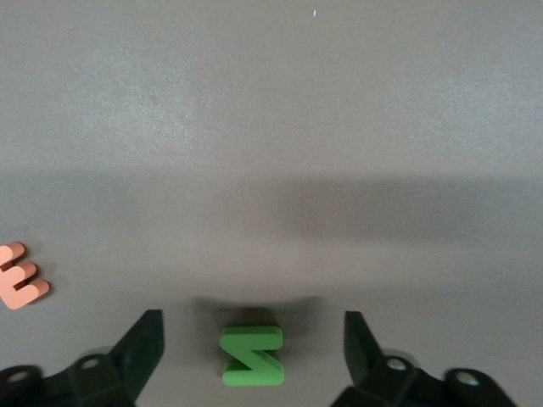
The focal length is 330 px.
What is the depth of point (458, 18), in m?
0.144
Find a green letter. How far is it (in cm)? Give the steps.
Location: (252, 357)
Endpoints: (250, 326), (253, 386)
Size in pixels = sqrt((253 - 250)**2 + (386 - 326)**2) = 60 px
True size ~ 3.1 cm
Distance from the camera = focal length * true size / size in pixels = 330 * 3.1 / 60 = 17.1 cm
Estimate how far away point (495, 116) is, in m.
0.150
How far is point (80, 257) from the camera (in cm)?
17.0
